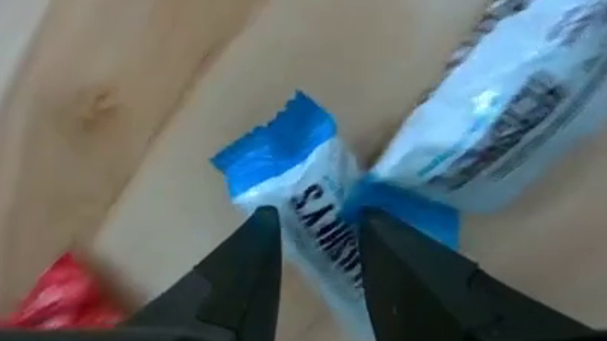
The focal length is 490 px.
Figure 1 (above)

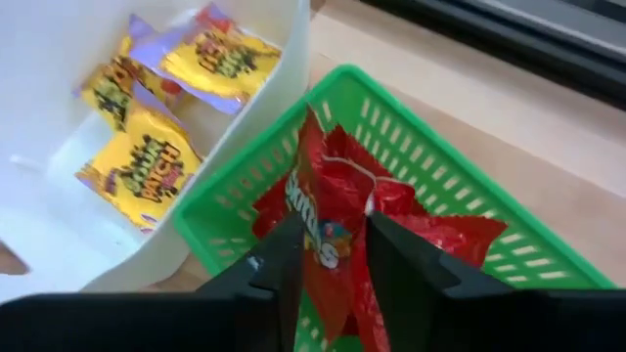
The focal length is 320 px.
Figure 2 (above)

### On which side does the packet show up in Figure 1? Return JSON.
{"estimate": "right"}

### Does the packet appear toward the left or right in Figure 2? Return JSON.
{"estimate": "left"}

